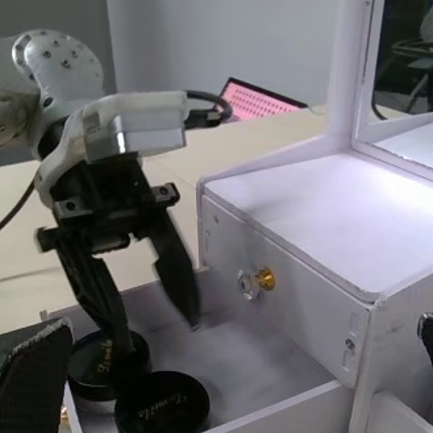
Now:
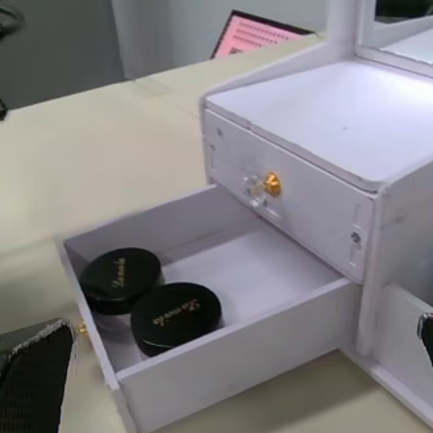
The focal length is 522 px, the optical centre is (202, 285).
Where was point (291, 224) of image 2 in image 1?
[284, 319]
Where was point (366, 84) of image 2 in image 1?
[362, 181]
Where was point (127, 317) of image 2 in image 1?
[111, 404]
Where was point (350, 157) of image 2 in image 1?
[347, 263]
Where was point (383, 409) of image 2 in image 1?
out of view
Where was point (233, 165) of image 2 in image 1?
[228, 252]
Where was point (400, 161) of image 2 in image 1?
[397, 271]
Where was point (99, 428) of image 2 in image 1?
out of view
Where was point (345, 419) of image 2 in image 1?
out of view
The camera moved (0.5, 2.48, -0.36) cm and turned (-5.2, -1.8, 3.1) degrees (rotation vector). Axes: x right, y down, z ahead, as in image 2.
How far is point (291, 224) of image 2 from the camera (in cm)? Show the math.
In image 1: (284, 319)
Lens distortion: small
With the camera's turn undone = (284, 319) rotated by (5.2, 1.8, -3.1) degrees = (301, 267)
Shift in y = 267 − 224 = 43 px
Pixels from centre = 267 − 285 = -18 px
Depth = (focal length × move down − pixels from centre × move ahead) ÷ shift = (522 × 2.48 − (-18) × (-0.36)) ÷ 43 = (1294.56 − 6.48) ÷ 43 = 1288.08 ÷ 43 = 30.0 cm
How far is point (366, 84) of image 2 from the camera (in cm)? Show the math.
In image 1: (362, 181)
Lens distortion: small
With the camera's turn undone = (362, 181) rotated by (5.2, 1.8, -3.1) degrees = (377, 120)
Shift in y = 120 − 84 = 36 px
Pixels from centre = 120 − 285 = -165 px
Depth = (focal length × move down − pixels from centre × move ahead) ÷ shift = (522 × 2.48 − (-165) × (-0.36)) ÷ 36 = (1294.56 − 59.4) ÷ 36 = 1235.16 ÷ 36 = 34.3 cm
